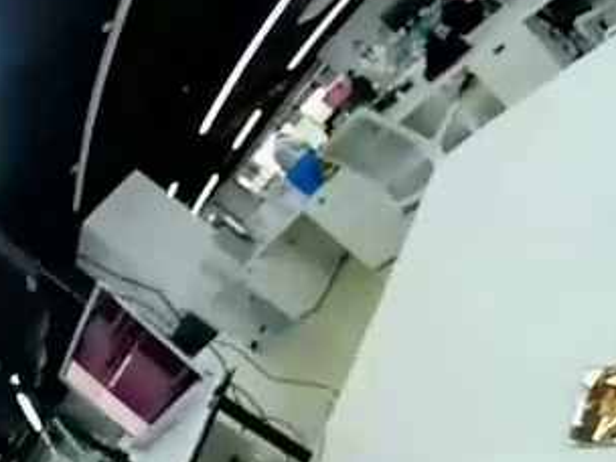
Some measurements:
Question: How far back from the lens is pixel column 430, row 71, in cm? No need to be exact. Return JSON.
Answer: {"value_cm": 238}

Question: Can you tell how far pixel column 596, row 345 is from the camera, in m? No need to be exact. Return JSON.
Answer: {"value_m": 0.27}

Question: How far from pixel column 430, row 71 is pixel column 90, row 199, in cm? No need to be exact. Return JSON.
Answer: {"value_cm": 379}

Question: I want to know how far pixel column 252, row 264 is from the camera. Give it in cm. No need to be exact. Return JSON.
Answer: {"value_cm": 370}

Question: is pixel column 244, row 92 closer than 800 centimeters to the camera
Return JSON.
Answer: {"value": true}

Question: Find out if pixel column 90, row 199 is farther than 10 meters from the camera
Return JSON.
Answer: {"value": false}

